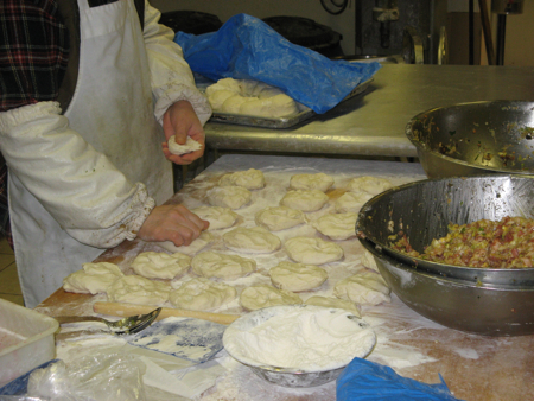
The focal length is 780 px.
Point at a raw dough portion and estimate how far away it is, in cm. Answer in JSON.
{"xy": [202, 294], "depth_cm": 118.6}
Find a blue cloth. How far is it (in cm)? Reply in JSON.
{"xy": [272, 62], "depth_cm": 191.8}
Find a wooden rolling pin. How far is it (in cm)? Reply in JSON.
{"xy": [163, 314], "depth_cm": 112.3}
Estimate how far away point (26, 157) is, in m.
1.262
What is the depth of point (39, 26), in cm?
128.2
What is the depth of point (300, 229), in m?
1.431
